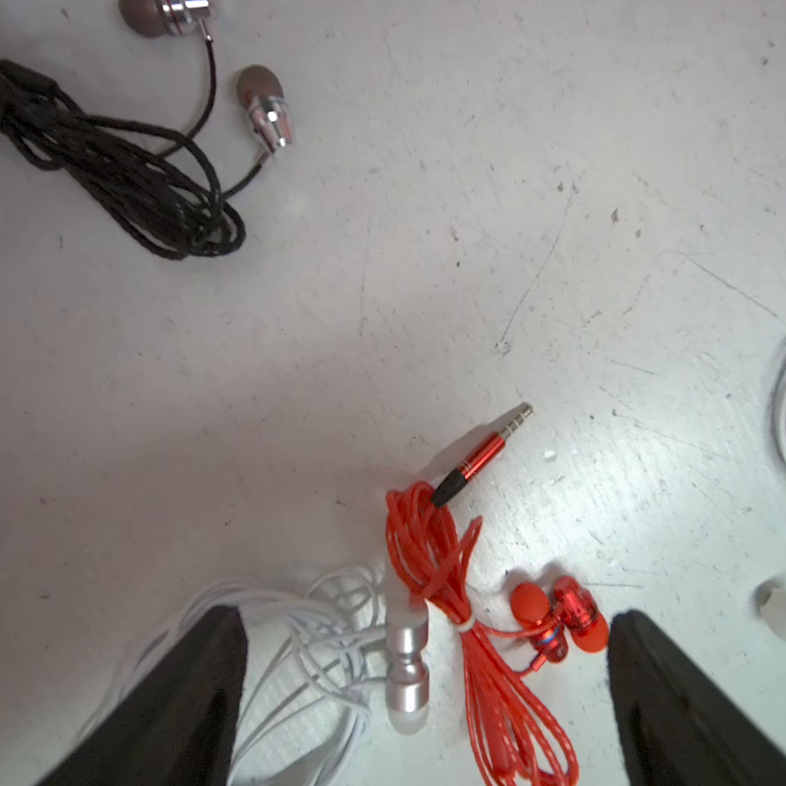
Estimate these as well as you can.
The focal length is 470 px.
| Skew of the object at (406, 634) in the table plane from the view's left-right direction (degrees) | 90 |
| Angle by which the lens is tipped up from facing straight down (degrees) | 4 |
